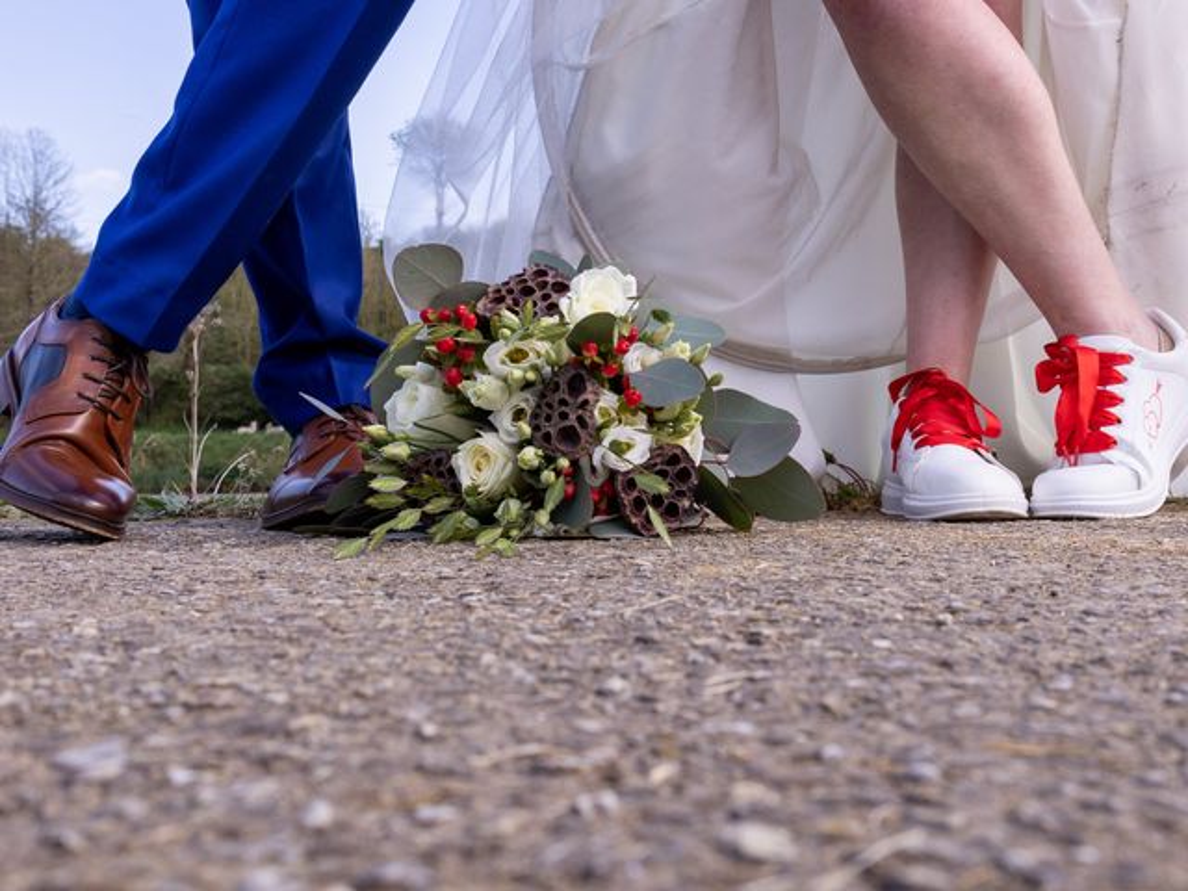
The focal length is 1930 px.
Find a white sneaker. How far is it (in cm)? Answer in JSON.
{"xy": [943, 455], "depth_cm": 141.4}
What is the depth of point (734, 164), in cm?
164.1
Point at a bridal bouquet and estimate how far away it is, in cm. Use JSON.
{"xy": [559, 416], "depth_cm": 125.2}
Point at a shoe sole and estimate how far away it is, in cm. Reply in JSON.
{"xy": [951, 505], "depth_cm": 140.3}
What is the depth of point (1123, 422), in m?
1.413
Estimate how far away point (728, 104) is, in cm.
163.6
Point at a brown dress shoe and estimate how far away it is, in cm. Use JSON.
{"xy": [312, 470], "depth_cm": 140.7}
